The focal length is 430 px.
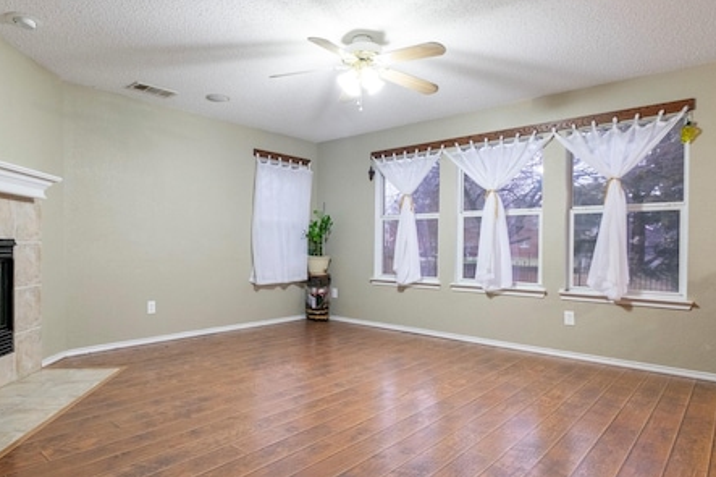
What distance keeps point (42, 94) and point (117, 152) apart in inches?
31.3

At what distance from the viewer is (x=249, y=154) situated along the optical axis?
17.4ft

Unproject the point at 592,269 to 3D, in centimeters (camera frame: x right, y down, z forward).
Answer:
(205, 28, 410)

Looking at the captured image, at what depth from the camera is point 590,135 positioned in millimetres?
4186

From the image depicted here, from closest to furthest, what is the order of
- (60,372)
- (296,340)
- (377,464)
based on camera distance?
(377,464) → (60,372) → (296,340)

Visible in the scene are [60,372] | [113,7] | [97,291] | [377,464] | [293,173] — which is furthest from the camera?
[293,173]

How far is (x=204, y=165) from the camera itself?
4.82 meters

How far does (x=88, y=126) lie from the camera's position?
12.6 ft

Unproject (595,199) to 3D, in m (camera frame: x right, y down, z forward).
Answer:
(2.15, -0.35, 4.26)

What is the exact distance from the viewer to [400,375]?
350cm

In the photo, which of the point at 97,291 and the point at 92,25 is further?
the point at 97,291

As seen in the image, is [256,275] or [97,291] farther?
[256,275]

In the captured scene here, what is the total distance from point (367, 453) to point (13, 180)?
9.83ft

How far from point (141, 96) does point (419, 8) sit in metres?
2.88

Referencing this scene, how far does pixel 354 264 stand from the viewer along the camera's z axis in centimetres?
582

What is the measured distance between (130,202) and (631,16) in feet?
14.0

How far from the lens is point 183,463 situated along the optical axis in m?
1.96

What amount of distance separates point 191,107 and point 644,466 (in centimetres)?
463

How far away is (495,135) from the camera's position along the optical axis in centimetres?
471

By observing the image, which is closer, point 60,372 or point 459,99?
point 60,372

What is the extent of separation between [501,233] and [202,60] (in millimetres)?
3247

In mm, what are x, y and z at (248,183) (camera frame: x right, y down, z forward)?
(-1395, -677, 5283)

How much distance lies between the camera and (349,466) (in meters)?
2.02
